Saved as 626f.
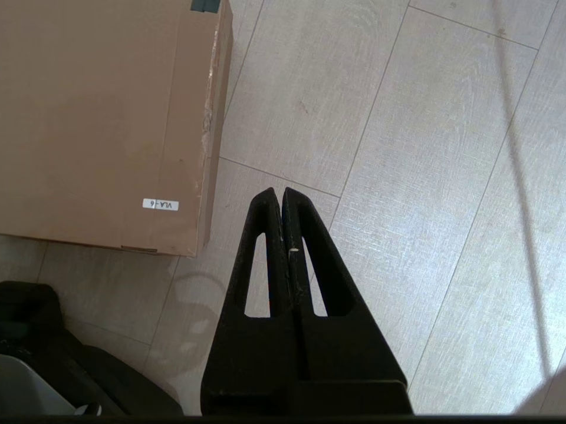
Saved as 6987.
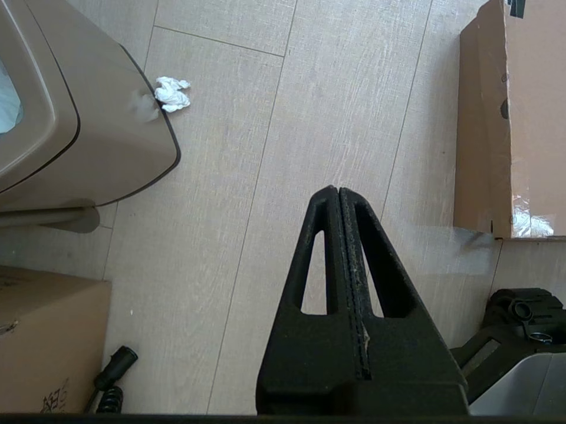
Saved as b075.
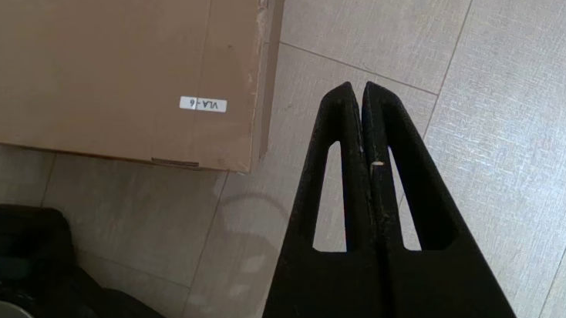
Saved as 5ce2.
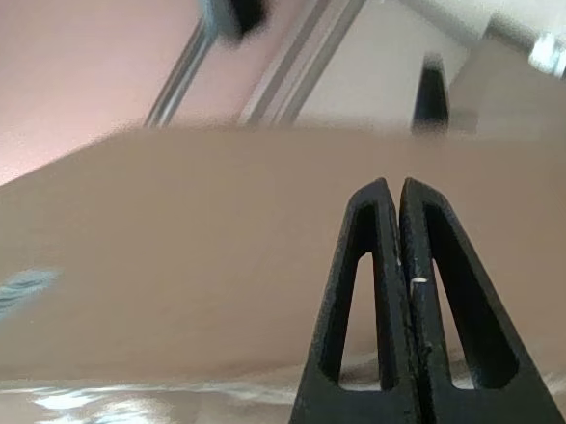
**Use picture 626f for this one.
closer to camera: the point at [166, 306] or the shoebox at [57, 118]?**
The shoebox at [57, 118].

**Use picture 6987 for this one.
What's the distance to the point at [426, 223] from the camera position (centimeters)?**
64.7 cm.

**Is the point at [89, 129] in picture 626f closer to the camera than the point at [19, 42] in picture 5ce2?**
Yes.

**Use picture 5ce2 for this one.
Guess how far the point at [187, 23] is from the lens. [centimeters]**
118.2 cm.

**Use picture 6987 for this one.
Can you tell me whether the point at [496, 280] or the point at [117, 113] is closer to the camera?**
The point at [117, 113].

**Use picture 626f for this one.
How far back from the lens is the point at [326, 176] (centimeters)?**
64.4 cm.

